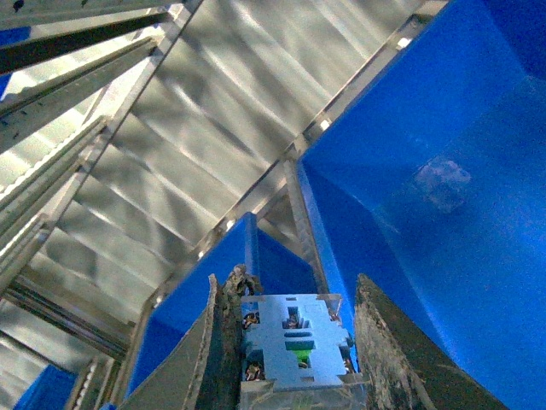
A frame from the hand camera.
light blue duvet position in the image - not in view
